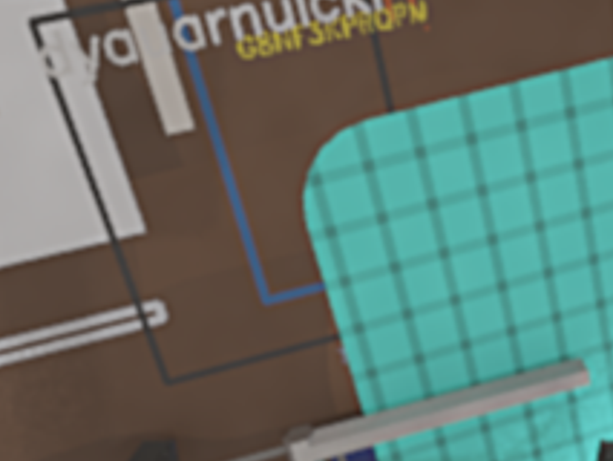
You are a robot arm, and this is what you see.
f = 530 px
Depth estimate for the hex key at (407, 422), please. 11.2 centimeters.
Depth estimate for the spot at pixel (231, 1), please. 10.5 centimeters.
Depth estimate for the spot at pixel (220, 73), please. 10.8 centimeters.
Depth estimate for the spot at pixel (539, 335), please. 11.4 centimeters.
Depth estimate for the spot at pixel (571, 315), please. 11.3 centimeters.
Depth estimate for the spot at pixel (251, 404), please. 12.0 centimeters.
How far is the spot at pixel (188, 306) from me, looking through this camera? 11.7 centimeters.
